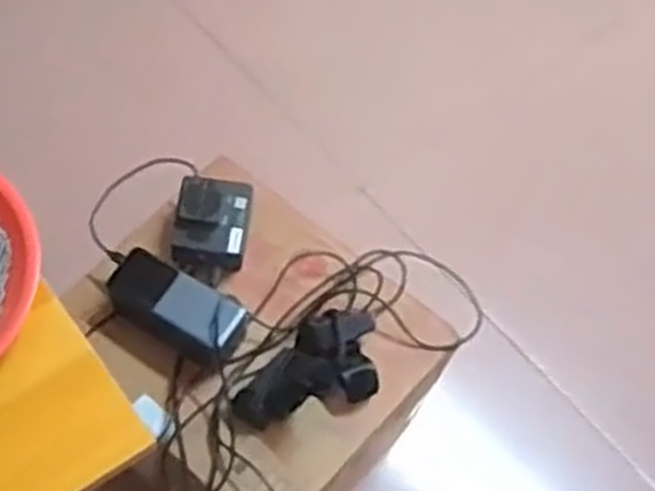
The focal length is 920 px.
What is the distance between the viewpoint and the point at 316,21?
1451mm

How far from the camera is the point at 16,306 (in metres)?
0.550

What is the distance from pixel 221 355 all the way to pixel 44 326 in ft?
1.014

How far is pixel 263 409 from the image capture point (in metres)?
0.817

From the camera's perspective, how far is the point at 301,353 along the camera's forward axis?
83.5 centimetres

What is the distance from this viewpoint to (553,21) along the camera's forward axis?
1.445m

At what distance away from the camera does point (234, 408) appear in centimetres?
81.7

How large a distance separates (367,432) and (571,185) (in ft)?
1.991

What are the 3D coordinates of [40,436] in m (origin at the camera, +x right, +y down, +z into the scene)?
(-0.173, 0.115, 0.528)

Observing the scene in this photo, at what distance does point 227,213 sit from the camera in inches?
34.97

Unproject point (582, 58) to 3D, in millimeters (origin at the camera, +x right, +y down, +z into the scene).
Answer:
(338, -253, 1418)

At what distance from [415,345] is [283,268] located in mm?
146

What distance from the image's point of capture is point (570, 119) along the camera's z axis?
137.4 cm

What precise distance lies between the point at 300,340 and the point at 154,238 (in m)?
0.194

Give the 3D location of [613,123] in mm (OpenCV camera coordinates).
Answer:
(368, -158, 1368)

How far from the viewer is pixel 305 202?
122.1 cm

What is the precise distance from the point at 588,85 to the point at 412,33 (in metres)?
0.250
